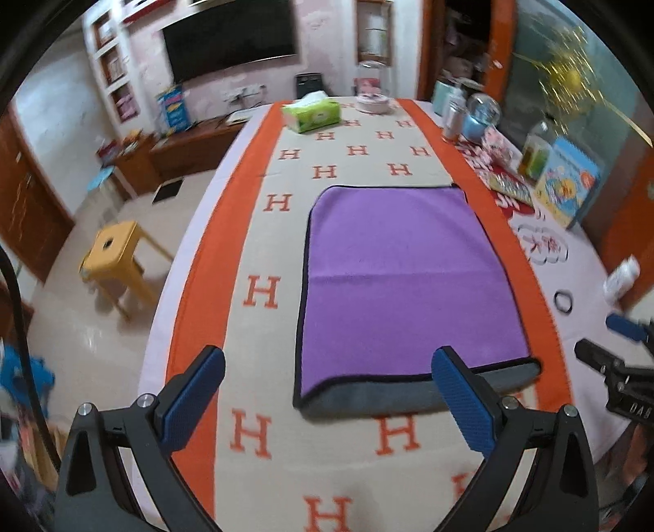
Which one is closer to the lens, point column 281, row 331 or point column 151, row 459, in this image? point column 151, row 459
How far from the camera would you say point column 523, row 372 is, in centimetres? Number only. 21
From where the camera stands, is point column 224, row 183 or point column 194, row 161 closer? point column 224, row 183
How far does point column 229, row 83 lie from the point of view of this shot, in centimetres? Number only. 157
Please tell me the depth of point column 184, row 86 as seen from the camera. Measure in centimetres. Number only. 149
